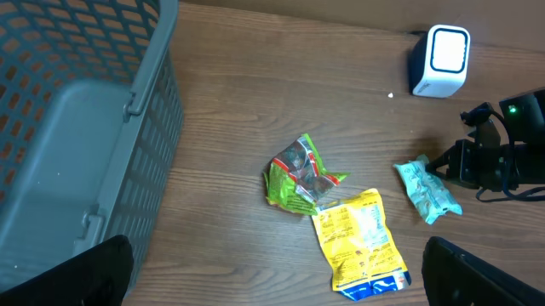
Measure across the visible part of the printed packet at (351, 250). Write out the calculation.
Real size ≈ 12.5 cm
Edges: (327, 259), (391, 237)
Size in pixels = √((391 - 327)² + (259 - 237)²) = 68 px
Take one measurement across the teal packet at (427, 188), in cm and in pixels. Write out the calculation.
Real size ≈ 6.7 cm
Edges: (411, 200), (440, 180)
Size in pixels = √((440 - 411)² + (200 - 180)²) = 35 px
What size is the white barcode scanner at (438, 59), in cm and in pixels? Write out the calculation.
Real size ≈ 14.3 cm
Edges: (434, 97), (442, 24)
Size in pixels = √((442 - 434)² + (97 - 24)²) = 73 px
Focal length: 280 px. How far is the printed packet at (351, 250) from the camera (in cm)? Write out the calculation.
Depth = focal length · real size / size in pixels = 280 · 12.5 / 68 = 51.5 cm
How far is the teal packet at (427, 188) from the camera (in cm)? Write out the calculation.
Depth = focal length · real size / size in pixels = 280 · 6.7 / 35 = 53.6 cm
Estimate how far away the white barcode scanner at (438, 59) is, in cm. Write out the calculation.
Depth = focal length · real size / size in pixels = 280 · 14.3 / 73 = 54.8 cm
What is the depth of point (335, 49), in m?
0.613
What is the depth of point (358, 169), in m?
0.539
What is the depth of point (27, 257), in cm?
42.4
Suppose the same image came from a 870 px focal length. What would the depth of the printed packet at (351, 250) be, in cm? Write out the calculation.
Depth = focal length · real size / size in pixels = 870 · 12.5 / 68 = 159.9 cm
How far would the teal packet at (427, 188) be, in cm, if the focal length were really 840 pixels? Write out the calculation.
Depth = focal length · real size / size in pixels = 840 · 6.7 / 35 = 160.8 cm
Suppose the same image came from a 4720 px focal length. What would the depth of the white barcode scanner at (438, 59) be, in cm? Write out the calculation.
Depth = focal length · real size / size in pixels = 4720 · 14.3 / 73 = 924.6 cm
